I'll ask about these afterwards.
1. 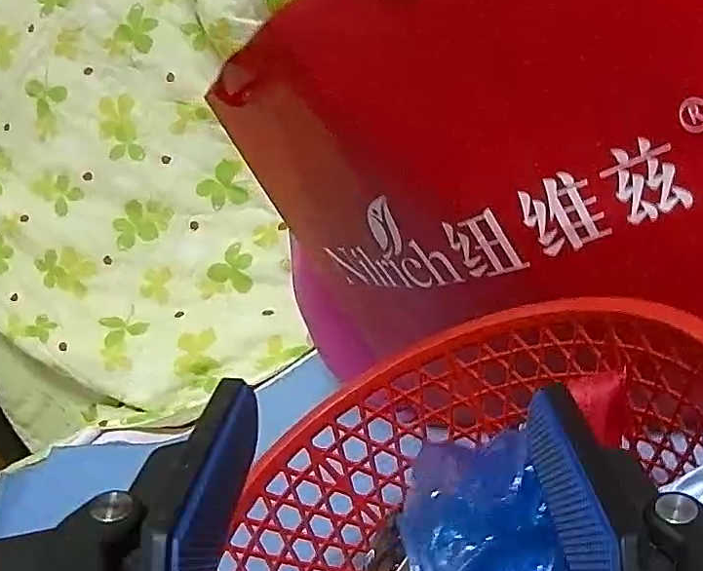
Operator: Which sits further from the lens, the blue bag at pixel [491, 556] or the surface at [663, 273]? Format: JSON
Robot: {"result": "surface at [663, 273]"}
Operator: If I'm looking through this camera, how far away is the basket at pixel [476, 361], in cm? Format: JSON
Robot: {"result_cm": 30.3}
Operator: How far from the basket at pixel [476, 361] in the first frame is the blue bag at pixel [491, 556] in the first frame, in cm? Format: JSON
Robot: {"result_cm": 15.9}
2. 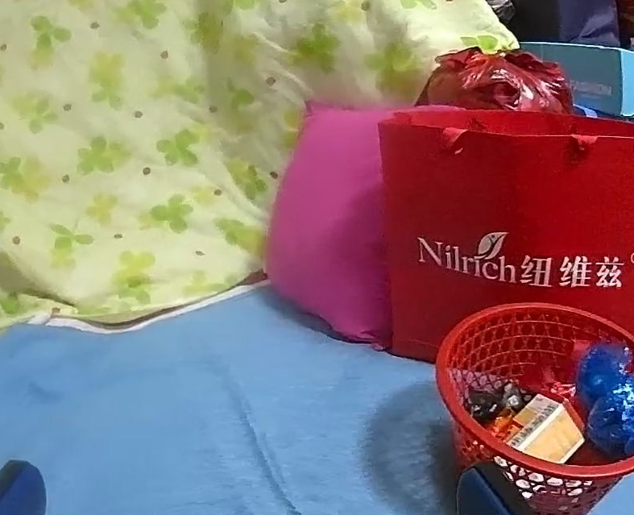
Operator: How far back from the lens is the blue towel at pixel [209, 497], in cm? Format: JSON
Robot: {"result_cm": 49.0}
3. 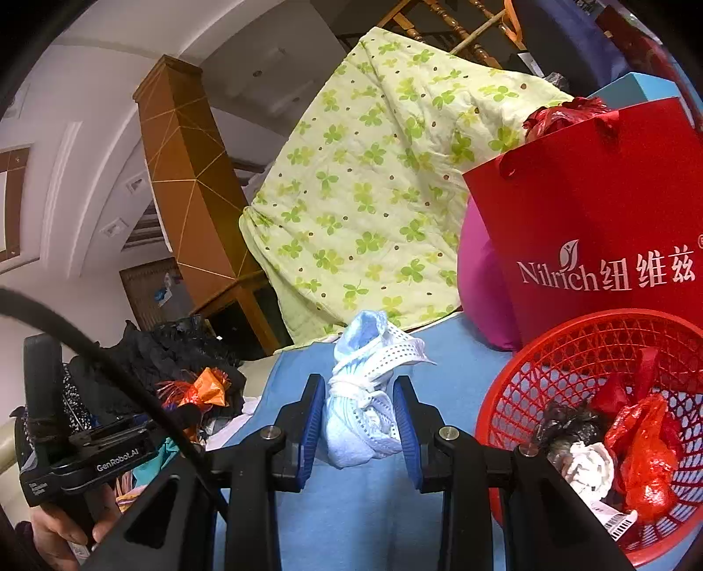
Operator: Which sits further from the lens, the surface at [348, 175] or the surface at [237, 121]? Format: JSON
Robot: {"result": "surface at [237, 121]"}
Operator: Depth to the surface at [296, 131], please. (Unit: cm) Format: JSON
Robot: {"result_cm": 114.1}
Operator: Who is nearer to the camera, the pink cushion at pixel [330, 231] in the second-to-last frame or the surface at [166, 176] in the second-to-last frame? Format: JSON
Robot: {"result": "pink cushion at pixel [330, 231] in the second-to-last frame"}
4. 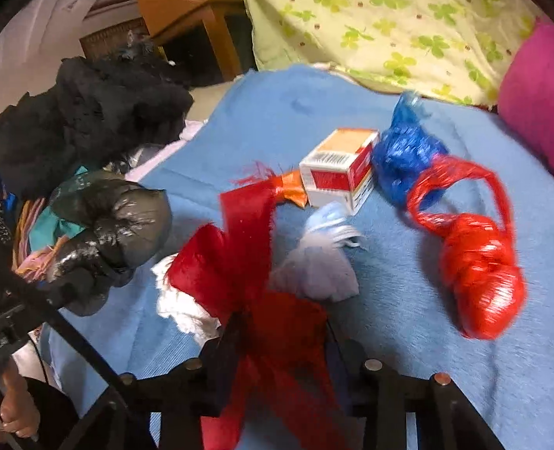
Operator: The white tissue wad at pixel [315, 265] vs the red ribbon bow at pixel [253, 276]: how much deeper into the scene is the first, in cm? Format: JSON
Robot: {"result_cm": 2.7}
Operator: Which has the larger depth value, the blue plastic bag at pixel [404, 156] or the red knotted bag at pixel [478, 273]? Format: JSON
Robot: {"result": "blue plastic bag"}
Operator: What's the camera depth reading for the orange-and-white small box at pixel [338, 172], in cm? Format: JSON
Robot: {"result_cm": 17.0}
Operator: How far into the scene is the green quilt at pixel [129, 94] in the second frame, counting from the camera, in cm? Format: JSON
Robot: {"result_cm": 112.9}
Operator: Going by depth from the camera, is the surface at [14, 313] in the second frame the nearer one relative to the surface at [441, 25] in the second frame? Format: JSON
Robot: {"result": false}
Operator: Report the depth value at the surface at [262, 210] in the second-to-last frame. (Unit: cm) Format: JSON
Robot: {"result_cm": 128.3}
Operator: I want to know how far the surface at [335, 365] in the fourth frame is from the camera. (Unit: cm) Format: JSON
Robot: {"result_cm": 7.9}
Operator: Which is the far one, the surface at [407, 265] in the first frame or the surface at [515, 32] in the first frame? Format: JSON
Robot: {"result": "surface at [407, 265] in the first frame"}
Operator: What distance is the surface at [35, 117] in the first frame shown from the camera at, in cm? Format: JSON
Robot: {"result_cm": 115.2}
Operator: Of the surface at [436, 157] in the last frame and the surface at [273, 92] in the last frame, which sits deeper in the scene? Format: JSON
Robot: {"result": "surface at [273, 92] in the last frame"}
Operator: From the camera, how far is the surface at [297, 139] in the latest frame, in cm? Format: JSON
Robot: {"result_cm": 32.8}
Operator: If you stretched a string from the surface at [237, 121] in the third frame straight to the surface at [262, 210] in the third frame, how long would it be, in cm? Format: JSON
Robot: {"result_cm": 226.0}
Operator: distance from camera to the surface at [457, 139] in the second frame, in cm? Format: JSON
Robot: {"result_cm": 51.1}
